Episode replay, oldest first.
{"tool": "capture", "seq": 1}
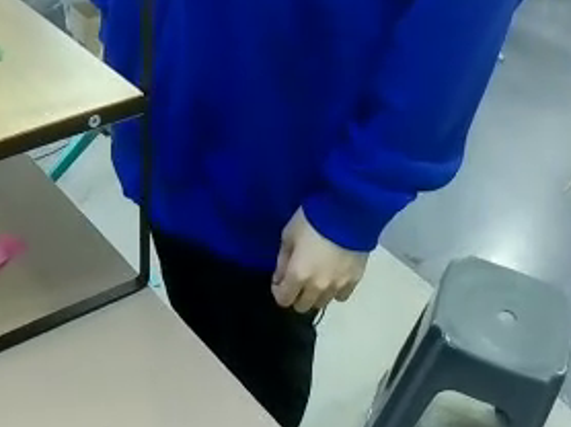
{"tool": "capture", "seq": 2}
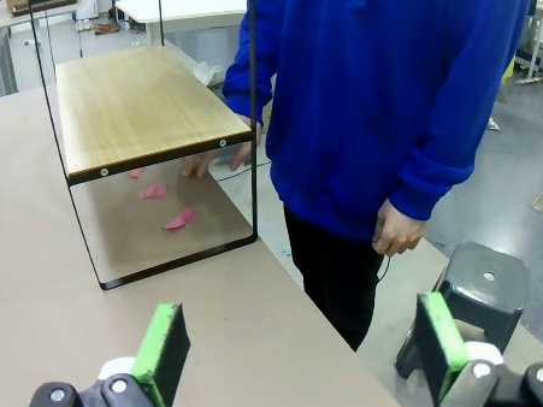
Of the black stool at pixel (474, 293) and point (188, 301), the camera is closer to point (188, 301).
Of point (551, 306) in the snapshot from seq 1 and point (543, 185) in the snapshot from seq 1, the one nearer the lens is point (551, 306) in the snapshot from seq 1.
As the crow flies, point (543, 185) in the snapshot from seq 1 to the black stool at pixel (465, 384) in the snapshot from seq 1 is 1.2 m.
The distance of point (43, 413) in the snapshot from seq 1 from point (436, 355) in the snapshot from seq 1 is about 0.8 m.
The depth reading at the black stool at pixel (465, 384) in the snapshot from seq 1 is 1.2 m.
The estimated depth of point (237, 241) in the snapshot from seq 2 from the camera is 0.6 m.
